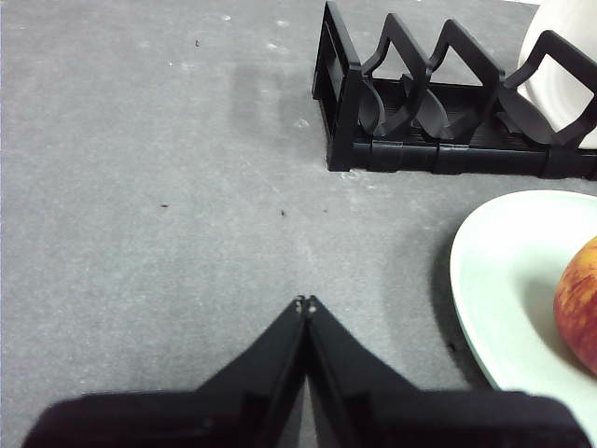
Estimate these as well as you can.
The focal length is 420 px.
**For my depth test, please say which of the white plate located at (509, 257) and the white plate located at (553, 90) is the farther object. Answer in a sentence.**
The white plate located at (553, 90) is the farther one.

